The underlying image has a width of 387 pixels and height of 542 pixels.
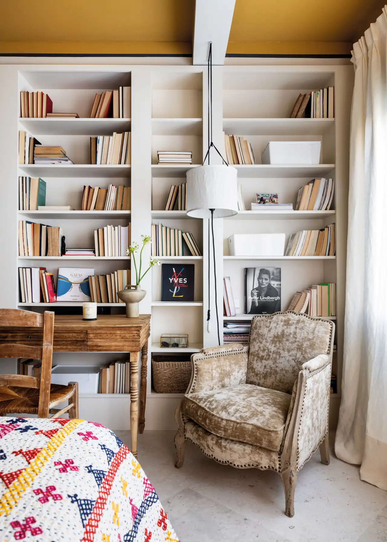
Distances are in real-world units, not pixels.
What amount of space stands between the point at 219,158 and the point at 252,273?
920mm

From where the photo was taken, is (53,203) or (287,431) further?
(53,203)

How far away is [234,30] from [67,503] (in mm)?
2949

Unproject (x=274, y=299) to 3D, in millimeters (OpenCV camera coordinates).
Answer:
(645, 225, 2832)

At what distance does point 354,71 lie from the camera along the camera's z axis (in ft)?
8.52

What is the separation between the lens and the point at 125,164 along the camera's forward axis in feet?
8.74

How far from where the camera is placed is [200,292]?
288 centimetres

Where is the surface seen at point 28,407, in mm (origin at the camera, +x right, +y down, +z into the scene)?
(-797, 659, 1717)

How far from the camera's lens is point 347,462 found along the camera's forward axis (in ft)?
7.02

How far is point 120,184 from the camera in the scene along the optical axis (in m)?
2.88

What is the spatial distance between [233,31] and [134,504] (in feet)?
9.60

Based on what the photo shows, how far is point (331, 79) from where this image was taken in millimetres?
2689

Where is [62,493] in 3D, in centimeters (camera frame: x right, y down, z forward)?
(-25, 43, 68)

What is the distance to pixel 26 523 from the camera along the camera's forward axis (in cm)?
60

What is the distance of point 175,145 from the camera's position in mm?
2916

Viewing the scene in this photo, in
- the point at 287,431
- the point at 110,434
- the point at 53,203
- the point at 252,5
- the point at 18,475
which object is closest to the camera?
the point at 18,475

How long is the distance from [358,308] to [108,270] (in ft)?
6.08

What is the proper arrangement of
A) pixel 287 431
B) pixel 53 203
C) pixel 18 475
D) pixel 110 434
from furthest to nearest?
pixel 53 203, pixel 287 431, pixel 110 434, pixel 18 475

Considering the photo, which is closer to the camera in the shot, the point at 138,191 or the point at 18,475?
the point at 18,475

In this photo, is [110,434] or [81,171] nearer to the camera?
[110,434]

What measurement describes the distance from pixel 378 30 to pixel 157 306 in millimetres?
2330

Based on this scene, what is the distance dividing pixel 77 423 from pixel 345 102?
2.73 metres

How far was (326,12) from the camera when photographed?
2387 mm
